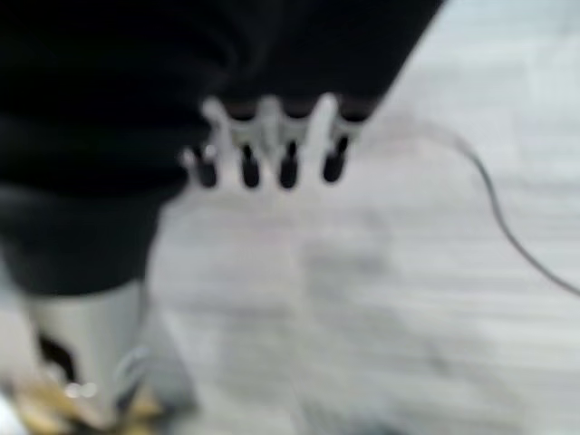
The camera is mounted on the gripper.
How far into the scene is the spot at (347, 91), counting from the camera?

3.7 in

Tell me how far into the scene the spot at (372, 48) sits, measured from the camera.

3.1 in

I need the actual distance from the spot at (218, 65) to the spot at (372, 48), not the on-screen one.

1.7 in

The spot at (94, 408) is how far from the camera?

4.8 in

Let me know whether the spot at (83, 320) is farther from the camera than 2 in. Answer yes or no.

yes

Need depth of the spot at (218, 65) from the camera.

2.4 in

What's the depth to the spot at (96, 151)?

2.3 in

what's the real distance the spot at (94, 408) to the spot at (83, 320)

2.2 in

